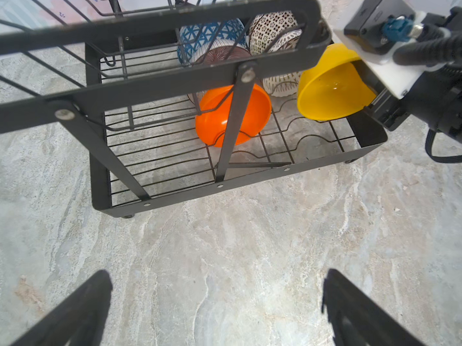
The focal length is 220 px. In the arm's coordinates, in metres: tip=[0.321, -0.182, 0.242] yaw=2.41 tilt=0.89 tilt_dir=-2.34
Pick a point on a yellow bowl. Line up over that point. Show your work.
Yellow bowl: pixel (330, 90)
Going straight down, the gripper lands at: (207, 268)
Offset right in the image ≈ 0.166 m
Offset up in the image ≈ 0.209 m
Image right, in the arm's axes = (cos(yaw), sin(yaw)) = (cos(2.41), sin(2.41)) = (-0.744, 0.668)
Image up, in the arm's axes = (-sin(yaw), cos(yaw)) = (-0.668, -0.744)
Move = offset right * image right + offset up * image up = 0.166 * (-0.744, 0.668) + 0.209 * (-0.668, -0.744) = (-0.263, -0.045) m
Goal = tip + move = (0.321, -0.182) + (-0.263, -0.045) = (0.058, -0.227) m
Length of the move = sqrt((-0.263)^2 + (-0.045)^2) = 0.267 m
Lined up already (within 0.02 m)? 0.267 >= 0.02, so no
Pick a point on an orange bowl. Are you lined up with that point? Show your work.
Orange bowl: pixel (213, 124)
Going straight down, the gripper lands at: (207, 268)
Offset right in the image ≈ 0.005 m
Offset up in the image ≈ 0.182 m
Image right, in the arm's axes = (cos(yaw), sin(yaw)) = (cos(2.41), sin(2.41)) = (-0.744, 0.668)
Image up, in the arm's axes = (-sin(yaw), cos(yaw)) = (-0.668, -0.744)
Move = offset right * image right + offset up * image up = 0.005 * (-0.744, 0.668) + 0.182 * (-0.668, -0.744) = (-0.125, -0.132) m
Goal = tip + move = (0.321, -0.182) + (-0.125, -0.132) = (0.196, -0.314) m
Length of the move = sqrt((-0.125)^2 + (-0.132)^2) = 0.182 m
Lined up (within 0.02 m)? 0.182 >= 0.02, so no
